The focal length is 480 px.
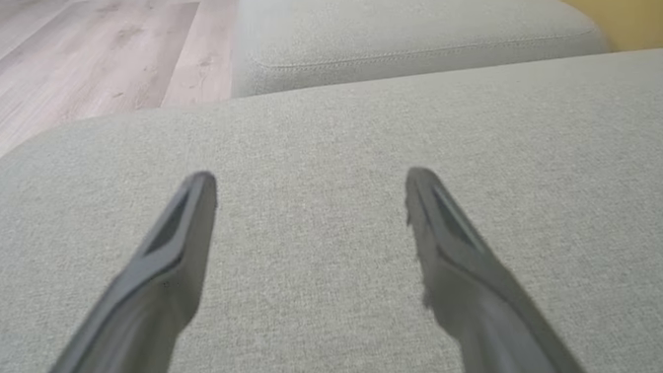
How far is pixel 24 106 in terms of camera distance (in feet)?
4.584

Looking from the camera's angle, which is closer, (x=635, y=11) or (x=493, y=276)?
(x=493, y=276)

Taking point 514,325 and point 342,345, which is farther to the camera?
point 342,345

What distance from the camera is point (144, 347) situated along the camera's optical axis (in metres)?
0.069

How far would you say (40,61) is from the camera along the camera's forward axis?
1.722m

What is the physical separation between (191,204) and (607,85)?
1.470 feet

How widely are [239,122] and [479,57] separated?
40.5cm

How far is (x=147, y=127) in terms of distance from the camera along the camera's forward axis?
44.7 centimetres

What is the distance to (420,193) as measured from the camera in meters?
0.098

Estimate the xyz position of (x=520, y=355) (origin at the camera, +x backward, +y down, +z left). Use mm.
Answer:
(-66, 22, -25)

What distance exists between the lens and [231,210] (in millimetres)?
323

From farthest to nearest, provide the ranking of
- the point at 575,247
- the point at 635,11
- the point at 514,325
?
the point at 635,11, the point at 575,247, the point at 514,325

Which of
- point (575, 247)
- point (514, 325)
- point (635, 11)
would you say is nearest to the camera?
point (514, 325)

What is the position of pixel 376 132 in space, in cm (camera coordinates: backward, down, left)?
(-39.1, -4.4, -3.6)

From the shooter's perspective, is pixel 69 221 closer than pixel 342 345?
No

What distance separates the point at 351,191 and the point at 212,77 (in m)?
1.284

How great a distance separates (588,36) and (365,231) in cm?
60.6

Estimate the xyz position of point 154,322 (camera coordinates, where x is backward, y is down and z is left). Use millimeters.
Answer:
(-72, 20, 26)

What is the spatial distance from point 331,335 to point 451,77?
0.334m

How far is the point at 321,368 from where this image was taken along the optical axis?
0.232 meters

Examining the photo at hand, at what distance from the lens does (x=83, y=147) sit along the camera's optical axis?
0.429 meters

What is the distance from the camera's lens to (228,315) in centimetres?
25.7

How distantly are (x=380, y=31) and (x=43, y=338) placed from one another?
58.0 centimetres
